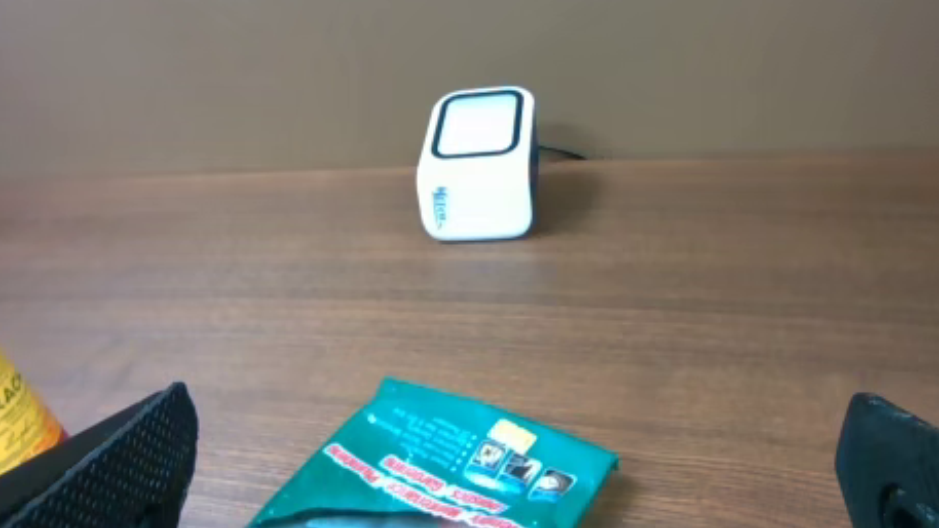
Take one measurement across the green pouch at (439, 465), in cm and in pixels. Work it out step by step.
True size ≈ 14.5 cm
Endpoints: (305, 465), (615, 465)
Size in pixels = 615 − 305 = 310 px
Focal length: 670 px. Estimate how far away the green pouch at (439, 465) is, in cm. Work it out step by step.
Depth = focal length × true size ÷ size in pixels = 670 × 14.5 ÷ 310 = 31.3 cm
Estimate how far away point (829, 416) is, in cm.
32.2
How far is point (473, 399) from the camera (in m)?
0.37
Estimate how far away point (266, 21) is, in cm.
65.5
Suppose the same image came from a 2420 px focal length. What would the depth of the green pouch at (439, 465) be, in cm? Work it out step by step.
Depth = focal length × true size ÷ size in pixels = 2420 × 14.5 ÷ 310 = 113.2 cm
